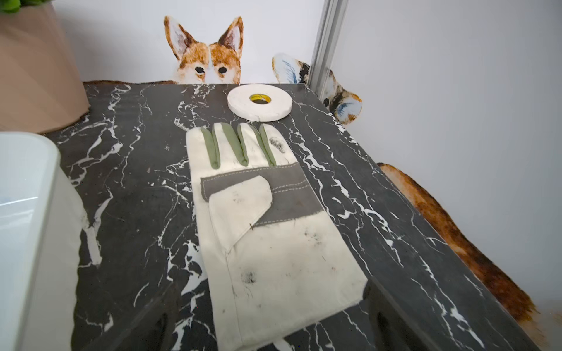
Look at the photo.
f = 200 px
Distance of the surface at (183,271) from the lens?
A. 9.3 in
B. 6.6 in
Answer: B. 6.6 in
how far away is the surface at (448,173) from the camera in this shot
A. 10.3 in
B. 4.8 in
Answer: A. 10.3 in
What distance separates the surface at (269,164) from the camera?
A. 22.3 in
B. 10.1 in
C. 4.6 in
D. 49.1 in
Answer: B. 10.1 in
